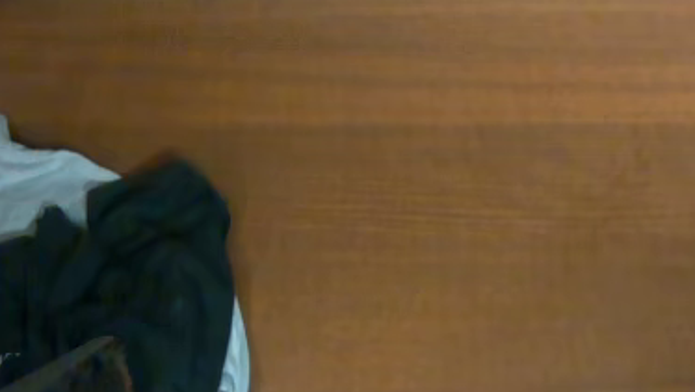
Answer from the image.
Depth estimate for pixel (292, 143), please.
0.561 m
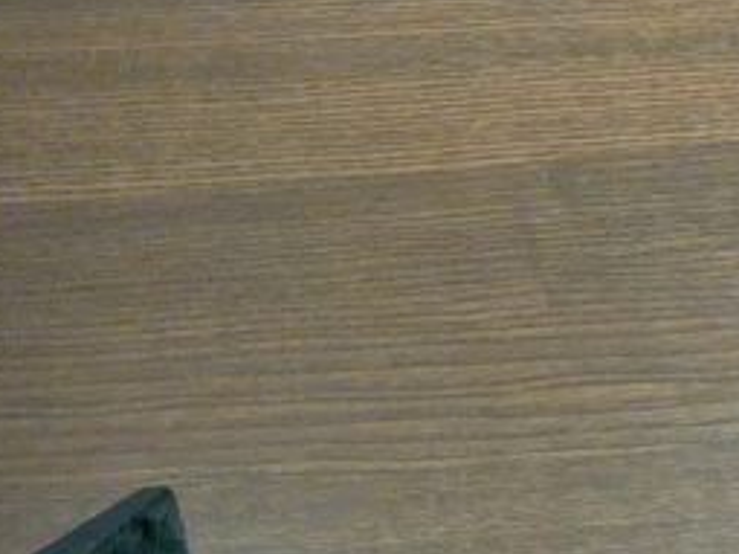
Depth estimate for pixel (65, 105), please.
0.370 m
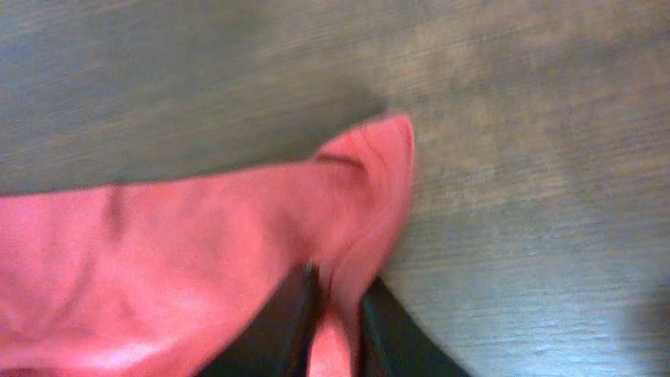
Depth estimate for pixel (381, 85), please.
0.123 m
